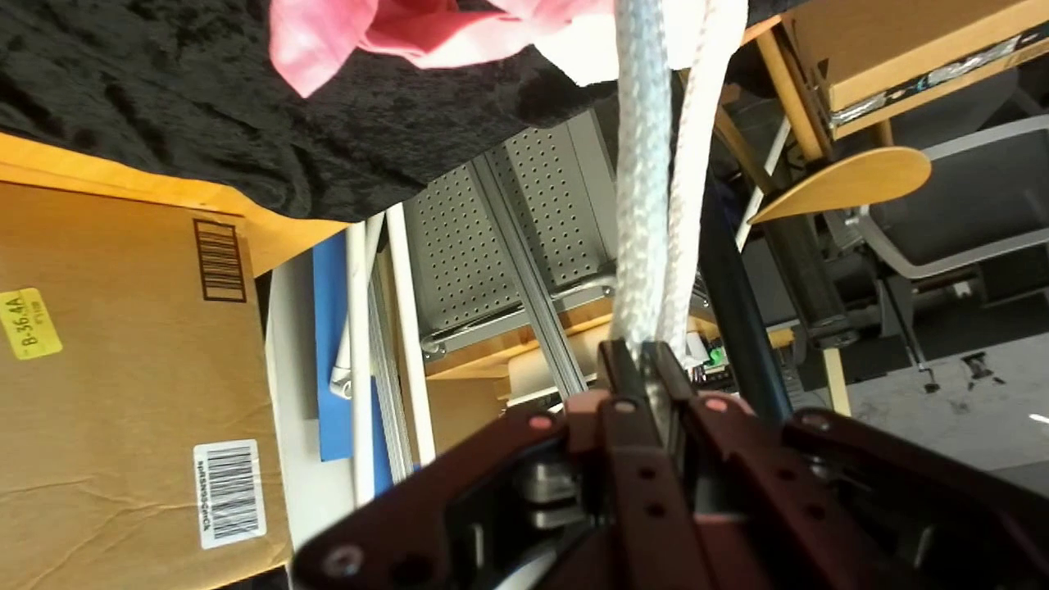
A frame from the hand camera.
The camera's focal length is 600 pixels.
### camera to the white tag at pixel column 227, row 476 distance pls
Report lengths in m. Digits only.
0.476

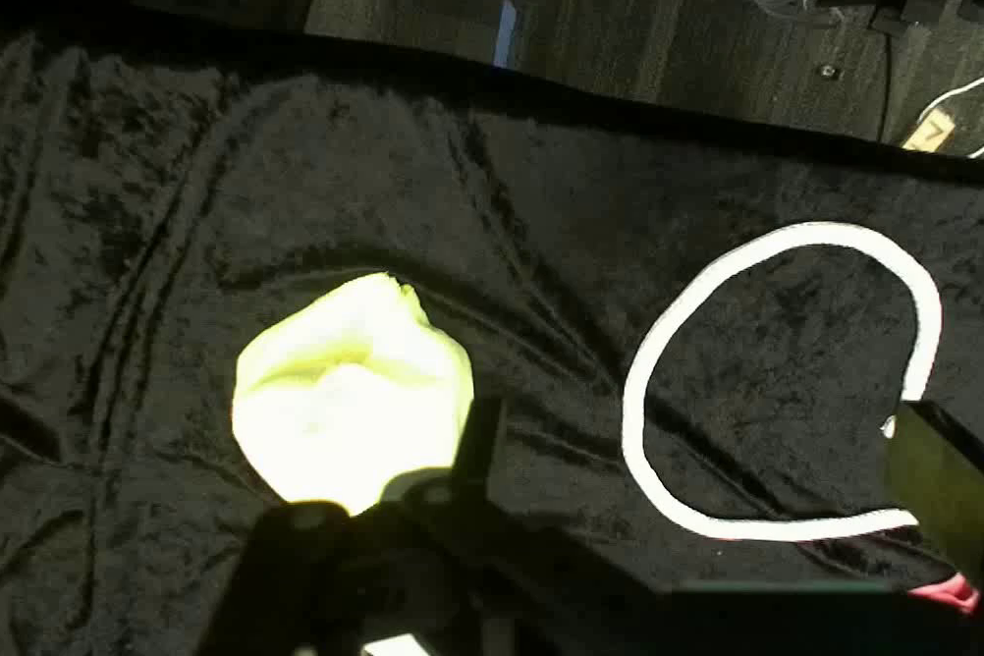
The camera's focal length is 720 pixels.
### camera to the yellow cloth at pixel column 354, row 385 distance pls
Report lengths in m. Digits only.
0.421

